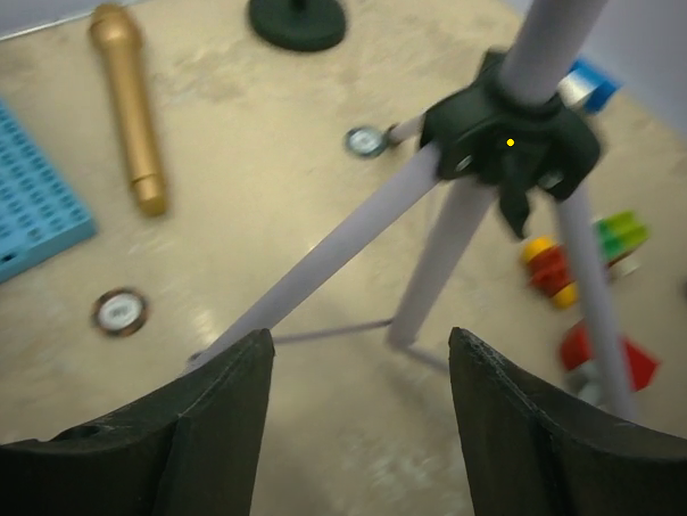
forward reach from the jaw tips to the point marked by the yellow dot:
59 millimeters
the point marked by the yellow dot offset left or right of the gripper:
right by 49 millimeters
